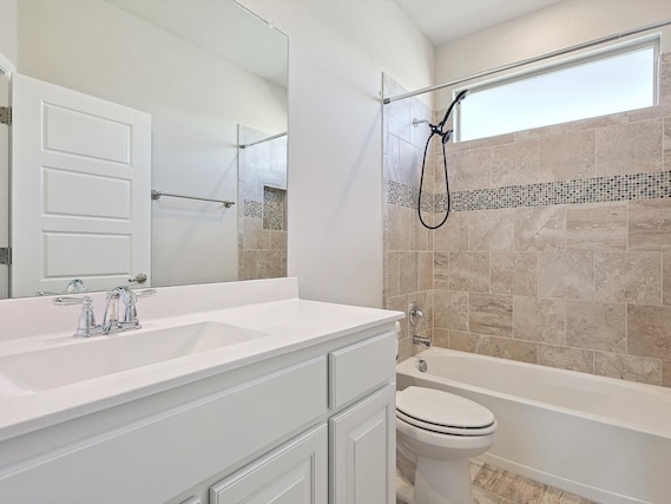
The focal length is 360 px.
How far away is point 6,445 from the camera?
45 cm

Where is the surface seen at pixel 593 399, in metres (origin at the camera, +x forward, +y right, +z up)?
(2.03, 1.46, -0.84)

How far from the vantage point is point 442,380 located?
203cm

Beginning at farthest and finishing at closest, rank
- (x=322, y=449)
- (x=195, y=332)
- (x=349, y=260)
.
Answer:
1. (x=349, y=260)
2. (x=195, y=332)
3. (x=322, y=449)

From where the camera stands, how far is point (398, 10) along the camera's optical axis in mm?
2346

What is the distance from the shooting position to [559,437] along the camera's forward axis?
1704 millimetres

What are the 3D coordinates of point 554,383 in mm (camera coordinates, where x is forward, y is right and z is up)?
(2163, 1322, -789)

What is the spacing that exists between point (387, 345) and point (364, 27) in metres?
1.82

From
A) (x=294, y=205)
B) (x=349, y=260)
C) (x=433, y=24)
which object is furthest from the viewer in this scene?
(x=433, y=24)

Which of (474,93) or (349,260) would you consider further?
(474,93)

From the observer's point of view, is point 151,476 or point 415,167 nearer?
point 151,476

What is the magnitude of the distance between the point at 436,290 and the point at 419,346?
451 millimetres

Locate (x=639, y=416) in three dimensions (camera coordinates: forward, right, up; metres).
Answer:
(1.87, 1.58, -0.85)

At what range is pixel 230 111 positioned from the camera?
1.42 meters

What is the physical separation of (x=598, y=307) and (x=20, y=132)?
2.72 metres

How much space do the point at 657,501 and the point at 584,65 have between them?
236 centimetres

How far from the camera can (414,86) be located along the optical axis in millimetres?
2531

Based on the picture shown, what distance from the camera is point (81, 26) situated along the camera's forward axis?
103 cm

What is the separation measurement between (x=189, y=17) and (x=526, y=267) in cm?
227

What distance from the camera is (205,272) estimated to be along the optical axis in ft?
4.30

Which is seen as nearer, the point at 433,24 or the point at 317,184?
the point at 317,184

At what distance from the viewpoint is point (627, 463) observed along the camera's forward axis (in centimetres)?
155

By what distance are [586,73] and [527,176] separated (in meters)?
0.71
